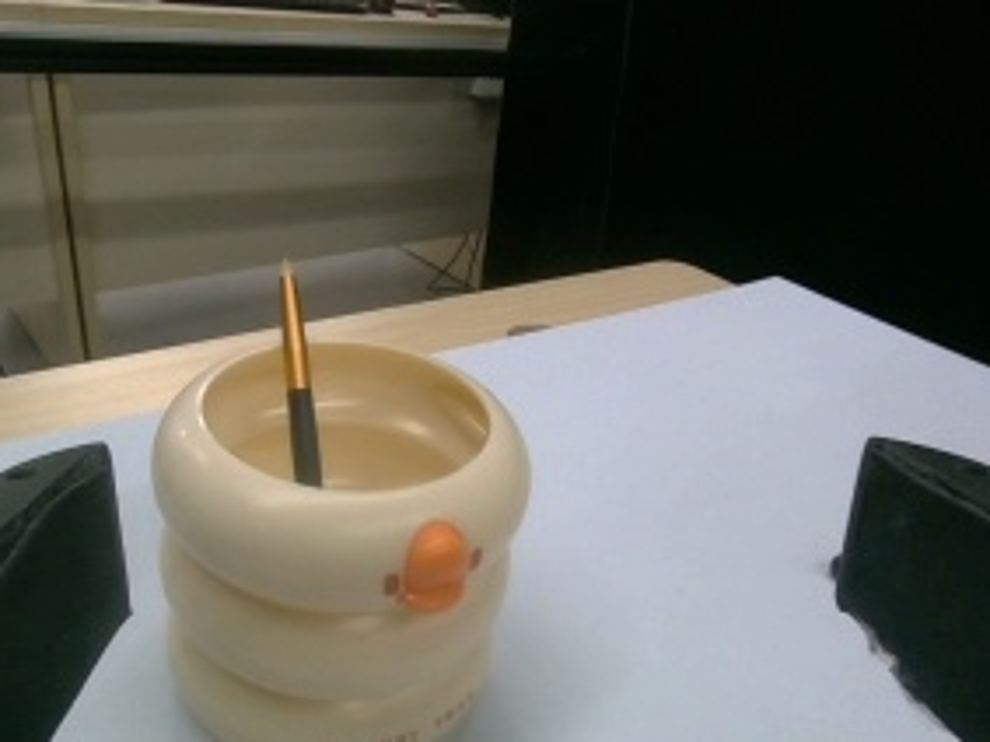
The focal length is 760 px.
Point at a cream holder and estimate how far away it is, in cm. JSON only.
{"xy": [337, 582], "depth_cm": 17.3}
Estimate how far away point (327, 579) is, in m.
0.173
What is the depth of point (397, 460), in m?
0.250
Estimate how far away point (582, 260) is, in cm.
156.3
